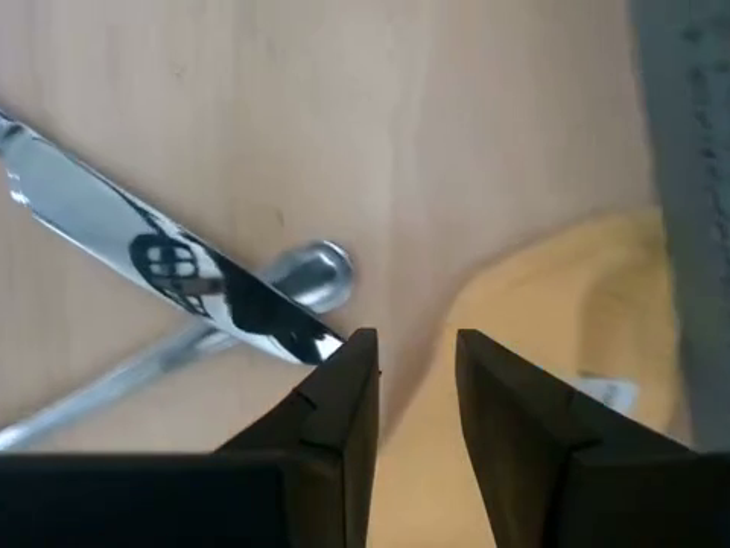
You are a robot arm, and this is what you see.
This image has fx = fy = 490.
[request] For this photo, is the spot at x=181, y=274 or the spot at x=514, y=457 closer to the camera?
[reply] the spot at x=514, y=457
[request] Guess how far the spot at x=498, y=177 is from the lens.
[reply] about 16.3 cm
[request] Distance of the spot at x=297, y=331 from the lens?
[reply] about 15.3 cm
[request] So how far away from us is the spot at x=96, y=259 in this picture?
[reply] about 14.3 cm
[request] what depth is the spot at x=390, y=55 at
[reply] about 15.0 cm
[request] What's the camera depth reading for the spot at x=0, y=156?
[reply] about 13.3 cm
